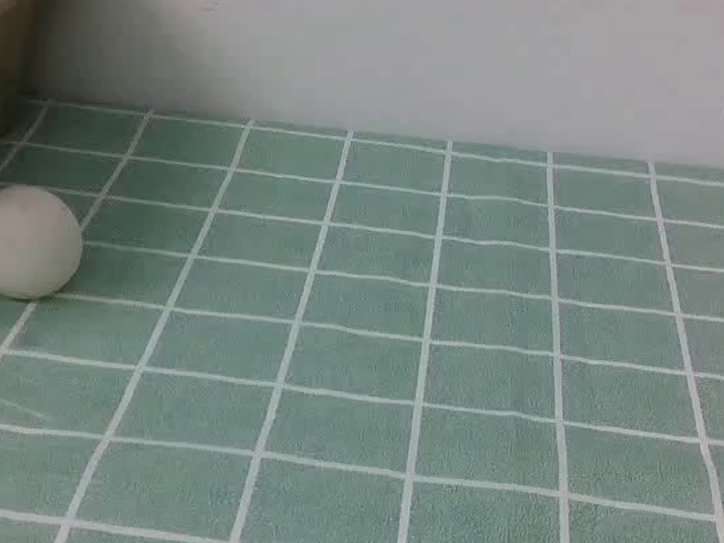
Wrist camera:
The distance between the camera and the point at (104, 380) comes out to 411 millimetres.
Between the point at (244, 498) and the point at (707, 198), the one more in the foreground is the point at (244, 498).
From the point at (118, 211) to the point at (723, 496) it is 273 millimetres.
The camera sees the point at (552, 491) at a depth of 379 millimetres.
Relative to the camera, the point at (723, 496) sits at a depth of 384 millimetres.
Going straight from the point at (244, 498) to the point at (104, 380) covers 76 millimetres.
